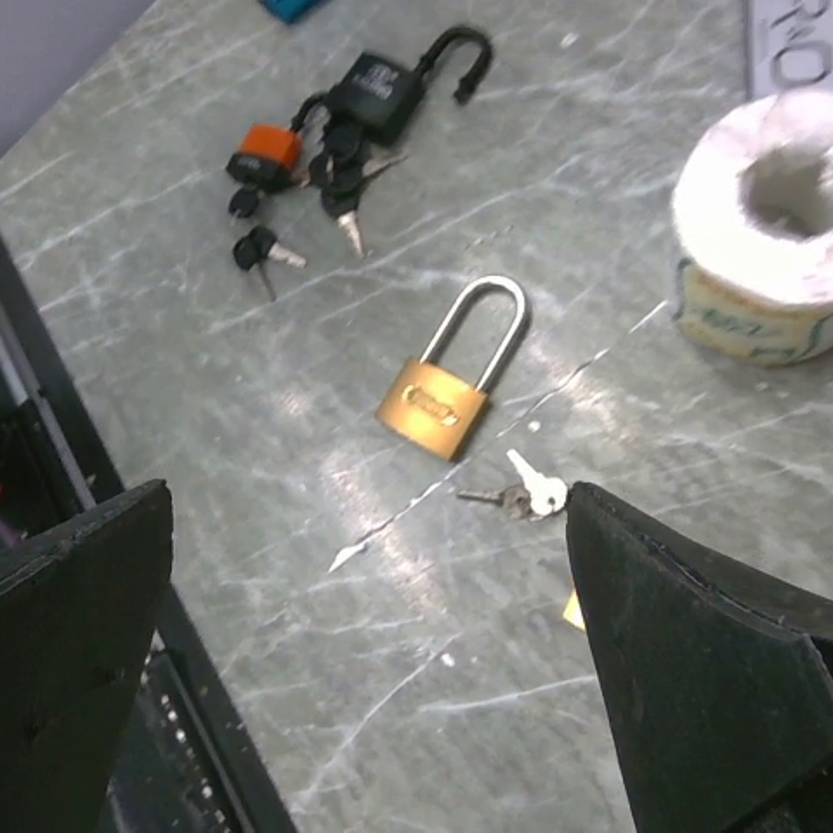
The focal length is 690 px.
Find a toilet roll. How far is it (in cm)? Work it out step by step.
Pixel: (806, 195)
Opposite edges: (803, 91), (803, 358)
Size in pixels = 358 - 91 = 267 px
Real size: about 12.1 cm
Depth = focal length * real size / size in pixels = 690 * 12.1 / 267 = 31.3 cm
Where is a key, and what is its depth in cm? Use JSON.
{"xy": [547, 490], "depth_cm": 38.6}
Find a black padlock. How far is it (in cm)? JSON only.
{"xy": [382, 94], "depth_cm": 45.5}
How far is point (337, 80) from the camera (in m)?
0.504
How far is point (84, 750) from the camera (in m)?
0.107
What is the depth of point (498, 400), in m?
0.409
